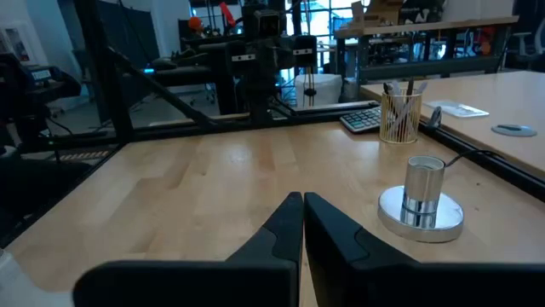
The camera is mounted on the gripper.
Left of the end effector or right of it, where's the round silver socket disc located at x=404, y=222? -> From what I can see, right.
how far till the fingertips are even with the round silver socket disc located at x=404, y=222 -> Something like 7.4 in.
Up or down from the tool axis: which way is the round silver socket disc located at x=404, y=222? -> Shift down.
